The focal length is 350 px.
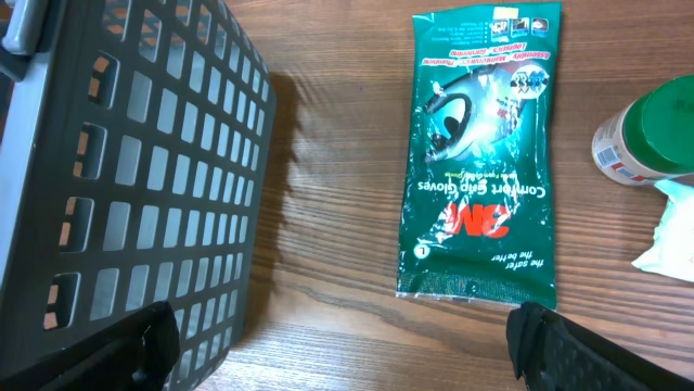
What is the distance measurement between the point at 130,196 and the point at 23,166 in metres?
0.060

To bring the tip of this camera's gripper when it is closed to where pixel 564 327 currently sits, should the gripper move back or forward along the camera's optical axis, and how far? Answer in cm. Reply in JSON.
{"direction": "back", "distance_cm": 1.9}

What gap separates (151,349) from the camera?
0.083 m

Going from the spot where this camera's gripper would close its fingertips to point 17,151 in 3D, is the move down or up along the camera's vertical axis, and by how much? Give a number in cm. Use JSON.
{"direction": "up", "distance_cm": 5.1}

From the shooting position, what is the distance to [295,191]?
39.7cm

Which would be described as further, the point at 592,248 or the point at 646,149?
the point at 592,248

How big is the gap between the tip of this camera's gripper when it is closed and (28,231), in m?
0.137

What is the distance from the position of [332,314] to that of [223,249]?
13.5 centimetres

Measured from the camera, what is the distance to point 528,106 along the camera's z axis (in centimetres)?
32.6

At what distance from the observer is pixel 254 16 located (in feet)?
1.440

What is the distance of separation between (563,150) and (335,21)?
28.4 cm

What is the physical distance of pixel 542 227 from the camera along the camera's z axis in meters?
0.314

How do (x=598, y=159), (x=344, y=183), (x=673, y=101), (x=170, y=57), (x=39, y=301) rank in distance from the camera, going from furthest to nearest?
(x=344, y=183) > (x=598, y=159) > (x=673, y=101) > (x=170, y=57) > (x=39, y=301)

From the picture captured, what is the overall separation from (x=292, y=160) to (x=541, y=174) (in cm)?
25.5

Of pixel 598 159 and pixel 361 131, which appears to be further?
pixel 361 131

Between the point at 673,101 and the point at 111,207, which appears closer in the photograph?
the point at 111,207

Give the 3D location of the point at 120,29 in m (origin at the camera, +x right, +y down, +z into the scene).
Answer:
(-0.118, -0.087, 0.182)

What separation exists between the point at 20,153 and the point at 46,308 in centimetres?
6.8

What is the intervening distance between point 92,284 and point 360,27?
357 millimetres

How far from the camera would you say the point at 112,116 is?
0.176 m

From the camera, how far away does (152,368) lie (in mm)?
84

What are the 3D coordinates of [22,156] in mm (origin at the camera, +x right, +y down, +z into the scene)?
(-128, -16, 137)

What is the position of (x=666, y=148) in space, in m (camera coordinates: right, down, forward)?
(0.221, -0.033, 0.241)

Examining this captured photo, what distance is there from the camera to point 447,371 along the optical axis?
0.337 m

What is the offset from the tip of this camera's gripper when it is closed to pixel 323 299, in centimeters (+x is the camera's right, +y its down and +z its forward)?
(-2.5, 7.6, 28.1)

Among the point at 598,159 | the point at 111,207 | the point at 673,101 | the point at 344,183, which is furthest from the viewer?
the point at 344,183

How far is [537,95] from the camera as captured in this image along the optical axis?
0.324 meters
